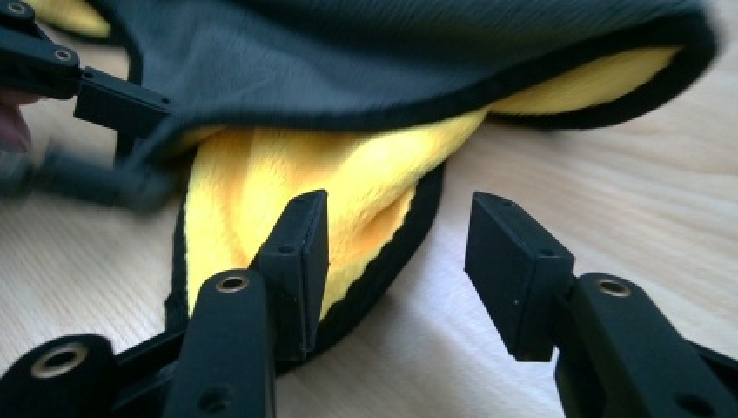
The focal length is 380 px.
At what distance from the camera does pixel column 148, row 293 appear?
Answer:
139 millimetres.
Give me the direct distance from pixel column 301, row 108 to pixel column 152, row 246.
Answer:
81 millimetres.
Which is at a greater distance from the camera, pixel column 46, row 141 or pixel column 152, row 246?
Answer:
Pixel column 46, row 141.
In this image, which is closer: pixel column 618, row 47 or pixel column 728, row 169?
Answer:
Pixel column 618, row 47.
How far away from the viewer does pixel column 301, row 108 sit?
Answer:
145 millimetres.
Depth of pixel column 684, row 331 from the viewer?
Answer:
126 millimetres.
